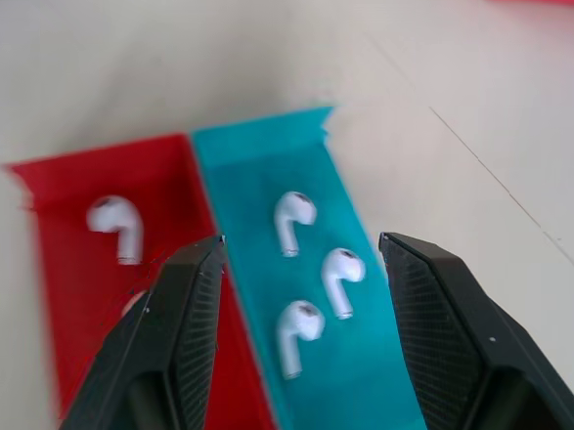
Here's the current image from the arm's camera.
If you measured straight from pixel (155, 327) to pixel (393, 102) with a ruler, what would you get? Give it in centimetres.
25.2 centimetres or so.
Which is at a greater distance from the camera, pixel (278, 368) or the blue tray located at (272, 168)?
Looks like the blue tray located at (272, 168).
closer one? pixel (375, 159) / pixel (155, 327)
I'd say pixel (155, 327).
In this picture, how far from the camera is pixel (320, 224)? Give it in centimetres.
About 21.0 centimetres.
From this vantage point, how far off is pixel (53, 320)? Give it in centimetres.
Pixel (53, 320) sits about 16.1 centimetres away.
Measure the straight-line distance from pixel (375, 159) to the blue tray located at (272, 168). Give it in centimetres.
Roughly 7.7 centimetres.
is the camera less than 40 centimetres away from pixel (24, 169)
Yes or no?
Yes
